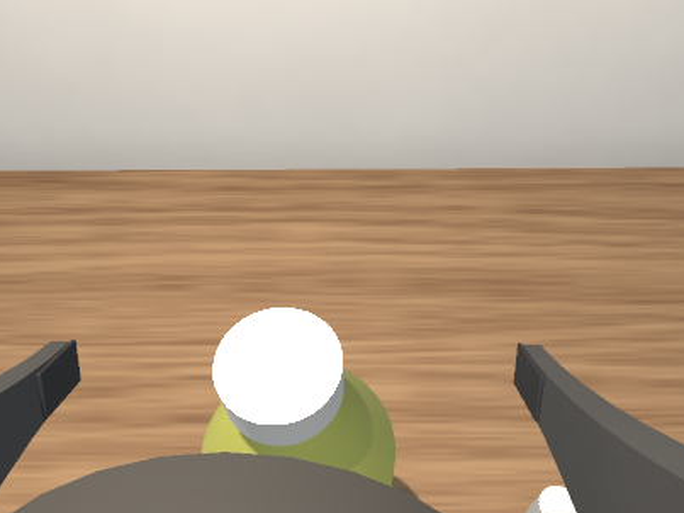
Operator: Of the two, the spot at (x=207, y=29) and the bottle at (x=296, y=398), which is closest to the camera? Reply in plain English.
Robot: The bottle at (x=296, y=398), by the look of it.
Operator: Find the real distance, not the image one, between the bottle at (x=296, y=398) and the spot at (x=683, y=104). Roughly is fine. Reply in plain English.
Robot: Close to 374 mm.
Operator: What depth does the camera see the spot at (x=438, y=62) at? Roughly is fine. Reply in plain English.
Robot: That's 367 mm.
